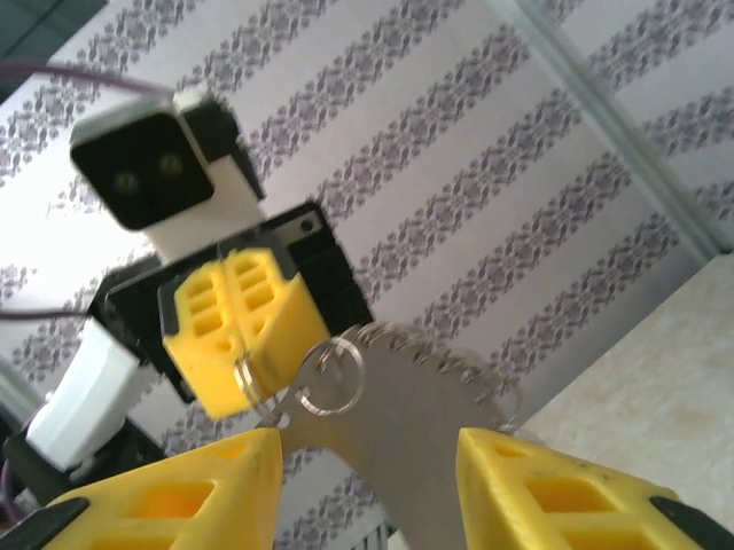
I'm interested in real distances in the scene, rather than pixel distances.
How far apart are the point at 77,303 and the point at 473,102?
2.392 ft

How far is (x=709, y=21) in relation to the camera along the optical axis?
0.508 metres

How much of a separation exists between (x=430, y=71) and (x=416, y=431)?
70.6 cm

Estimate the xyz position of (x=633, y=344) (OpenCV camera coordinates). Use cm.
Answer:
(40.8, 9.9, 68.5)

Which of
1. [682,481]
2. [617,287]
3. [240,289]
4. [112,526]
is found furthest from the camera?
[617,287]

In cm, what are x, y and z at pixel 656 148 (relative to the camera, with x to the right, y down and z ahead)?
(46.4, -21.1, 71.6)

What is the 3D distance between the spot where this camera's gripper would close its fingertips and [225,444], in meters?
0.029

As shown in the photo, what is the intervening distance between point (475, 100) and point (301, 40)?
0.297 meters

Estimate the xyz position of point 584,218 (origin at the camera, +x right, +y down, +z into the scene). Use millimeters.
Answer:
(366, -104, 757)

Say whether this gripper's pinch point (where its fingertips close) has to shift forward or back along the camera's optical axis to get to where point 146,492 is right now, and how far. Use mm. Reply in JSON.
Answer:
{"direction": "back", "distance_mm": 25}

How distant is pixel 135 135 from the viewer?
167mm

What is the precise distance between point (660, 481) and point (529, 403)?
307 mm

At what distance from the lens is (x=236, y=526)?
6.5 cm

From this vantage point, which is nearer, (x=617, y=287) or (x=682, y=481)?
(x=682, y=481)

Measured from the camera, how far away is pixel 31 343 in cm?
74.0

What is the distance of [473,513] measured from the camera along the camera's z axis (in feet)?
0.268

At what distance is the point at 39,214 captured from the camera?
72.1 centimetres

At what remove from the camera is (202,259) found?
20.2 cm

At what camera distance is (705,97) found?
581 millimetres

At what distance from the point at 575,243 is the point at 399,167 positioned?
0.323 metres

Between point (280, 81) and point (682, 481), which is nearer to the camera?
point (682, 481)

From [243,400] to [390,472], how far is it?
51mm

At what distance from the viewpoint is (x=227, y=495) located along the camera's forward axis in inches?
2.55

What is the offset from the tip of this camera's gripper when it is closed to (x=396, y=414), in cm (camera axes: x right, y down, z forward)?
(0.9, 0.8, 5.0)

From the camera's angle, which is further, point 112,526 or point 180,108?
point 180,108

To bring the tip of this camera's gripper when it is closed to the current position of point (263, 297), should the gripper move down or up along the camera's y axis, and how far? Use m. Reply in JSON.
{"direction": "up", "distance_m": 0.029}

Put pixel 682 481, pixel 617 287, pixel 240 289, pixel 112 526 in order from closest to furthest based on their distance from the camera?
pixel 112 526, pixel 240 289, pixel 682 481, pixel 617 287
